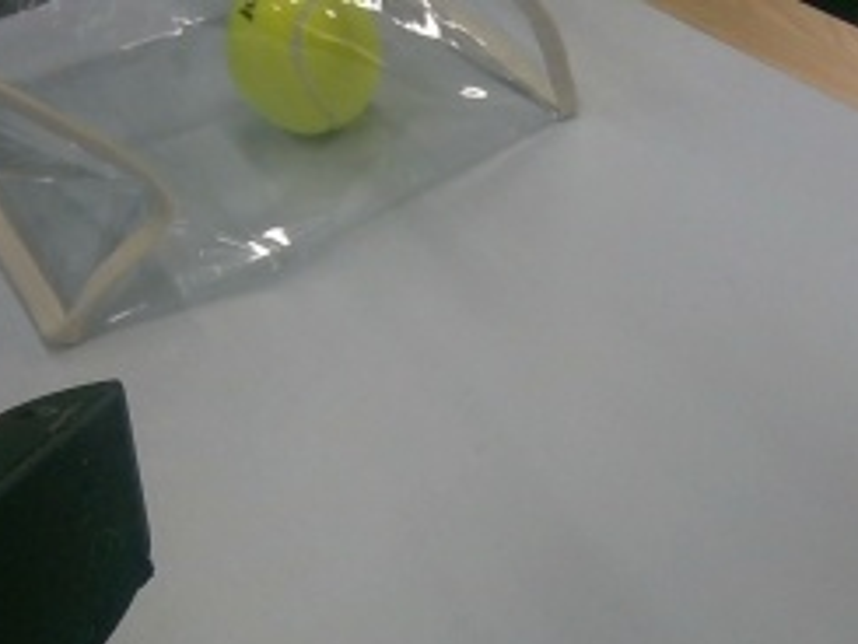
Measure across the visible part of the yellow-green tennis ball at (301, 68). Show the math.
True size ≈ 6.5 cm
Opposite edges: (229, 68), (379, 68)
Apparent size = 379 - 229 = 150 px
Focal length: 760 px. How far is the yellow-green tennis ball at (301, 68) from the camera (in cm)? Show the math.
Depth = focal length × true size / apparent size = 760 × 6.5 / 150 = 32.9 cm
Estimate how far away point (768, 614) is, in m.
0.212
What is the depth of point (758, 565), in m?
0.221
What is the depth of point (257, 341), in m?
0.282
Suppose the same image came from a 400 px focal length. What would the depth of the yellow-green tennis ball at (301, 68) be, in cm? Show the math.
Depth = focal length × true size / apparent size = 400 × 6.5 / 150 = 17.3 cm
